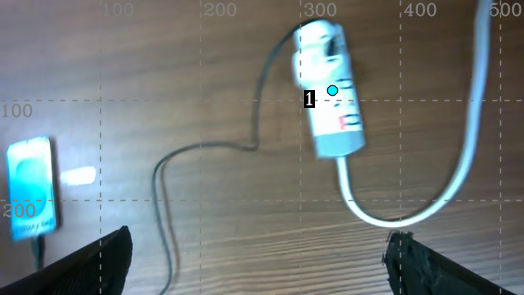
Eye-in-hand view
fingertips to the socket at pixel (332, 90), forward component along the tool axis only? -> 12.1 inches
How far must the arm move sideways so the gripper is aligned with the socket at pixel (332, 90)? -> Right 4.0 inches
